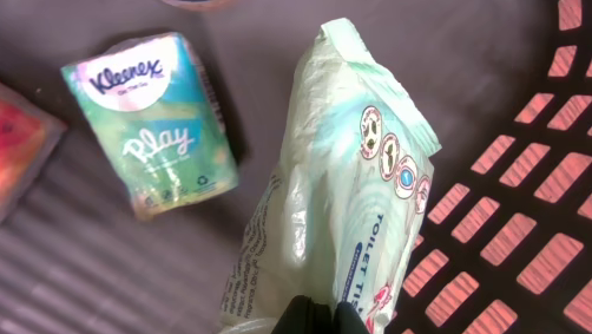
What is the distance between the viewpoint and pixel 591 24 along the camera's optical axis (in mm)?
180

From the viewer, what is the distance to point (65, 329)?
0.214m

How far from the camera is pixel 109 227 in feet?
0.681

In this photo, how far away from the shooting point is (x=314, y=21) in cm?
20.1

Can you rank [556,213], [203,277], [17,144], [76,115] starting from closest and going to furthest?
[556,213] < [17,144] < [76,115] < [203,277]

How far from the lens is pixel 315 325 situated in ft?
0.259

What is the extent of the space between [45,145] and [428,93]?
0.192 meters

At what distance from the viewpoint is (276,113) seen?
8.15 inches

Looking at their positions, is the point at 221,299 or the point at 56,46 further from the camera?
the point at 221,299

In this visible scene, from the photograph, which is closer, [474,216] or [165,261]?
[474,216]

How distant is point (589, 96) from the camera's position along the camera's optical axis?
0.171 m

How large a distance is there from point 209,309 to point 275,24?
6.37 inches

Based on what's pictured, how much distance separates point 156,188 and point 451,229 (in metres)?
0.144

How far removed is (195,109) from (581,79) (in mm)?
187

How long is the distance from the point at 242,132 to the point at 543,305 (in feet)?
0.512

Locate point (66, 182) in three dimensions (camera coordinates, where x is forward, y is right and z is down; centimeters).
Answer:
(20.1, -11.5, 0.8)

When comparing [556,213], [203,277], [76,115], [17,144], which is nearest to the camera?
[556,213]

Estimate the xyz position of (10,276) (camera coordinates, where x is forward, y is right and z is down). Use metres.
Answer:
(0.205, -0.147, 0.057)

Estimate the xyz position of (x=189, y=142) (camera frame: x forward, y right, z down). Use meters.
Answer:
(0.179, -0.048, -0.011)

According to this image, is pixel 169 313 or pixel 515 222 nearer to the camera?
pixel 515 222

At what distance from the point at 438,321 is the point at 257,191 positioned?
11.2cm

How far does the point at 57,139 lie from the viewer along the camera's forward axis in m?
0.191

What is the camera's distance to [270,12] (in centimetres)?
19.7
